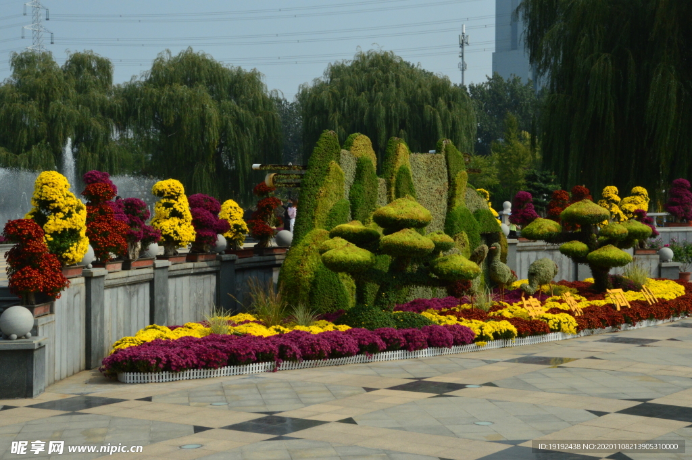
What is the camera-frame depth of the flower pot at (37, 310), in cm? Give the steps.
Edge pixels: (23, 306), (51, 302)
True span across the view: about 33.5 cm
Apparent span = sqrt((51 - 23)^2 + (306 - 302)^2) = 28 px
Focal length: about 730 px
Depth = focal length * true span / apparent span = 730 * 33.5 / 28 = 873.4 cm
